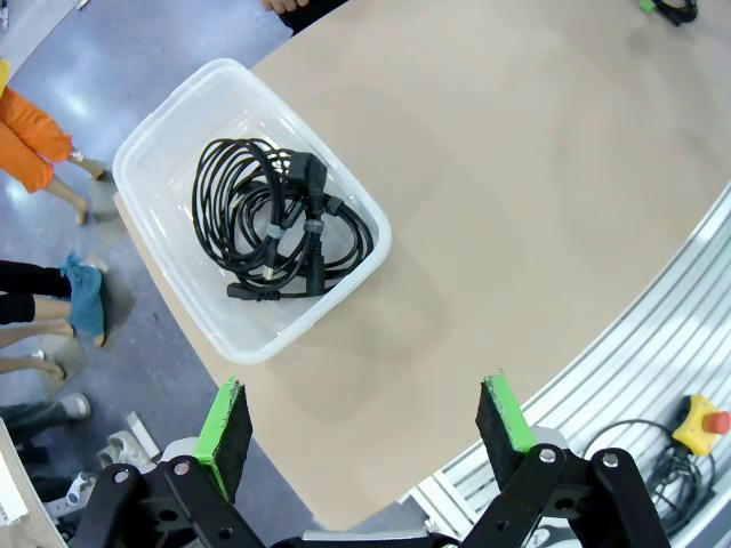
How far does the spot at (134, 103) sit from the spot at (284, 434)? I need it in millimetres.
Best guess: 1915 mm.
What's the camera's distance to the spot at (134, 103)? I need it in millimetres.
Approximately 1692 mm.
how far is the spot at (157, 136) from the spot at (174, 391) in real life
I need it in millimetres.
1239 mm or so.
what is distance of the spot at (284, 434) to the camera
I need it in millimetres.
About 481 mm from the camera.
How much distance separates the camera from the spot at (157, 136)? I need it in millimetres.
I'd estimate 462 mm.
